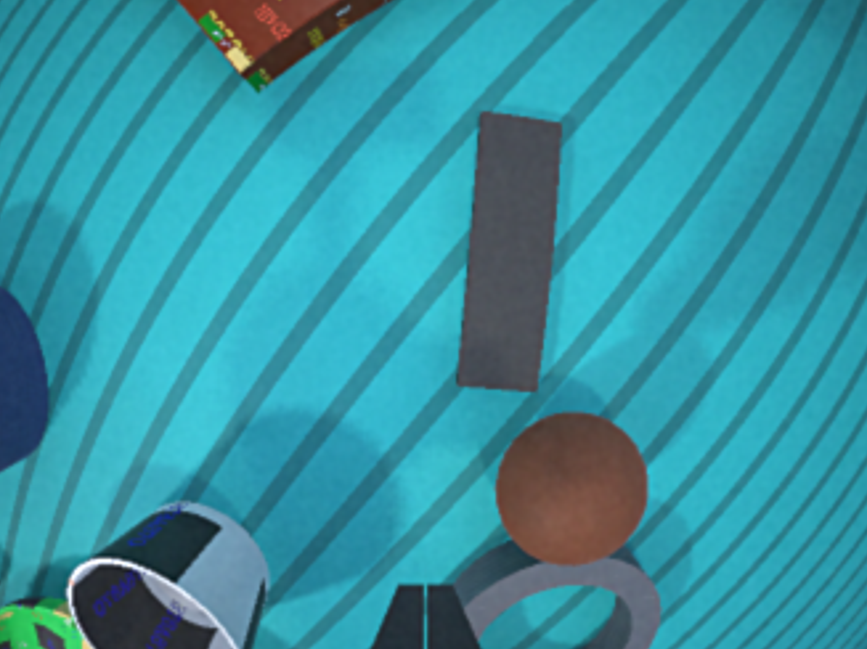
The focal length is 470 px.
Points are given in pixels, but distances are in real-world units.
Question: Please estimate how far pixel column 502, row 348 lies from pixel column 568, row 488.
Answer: 59 mm

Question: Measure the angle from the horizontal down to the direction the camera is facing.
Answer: 84 degrees

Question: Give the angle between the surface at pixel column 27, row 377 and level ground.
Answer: 90 degrees

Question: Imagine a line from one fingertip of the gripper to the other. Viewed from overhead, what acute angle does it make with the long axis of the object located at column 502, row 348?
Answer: 85 degrees

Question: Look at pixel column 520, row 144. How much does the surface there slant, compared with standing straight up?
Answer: 90 degrees

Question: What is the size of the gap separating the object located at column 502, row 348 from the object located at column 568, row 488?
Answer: 11 mm

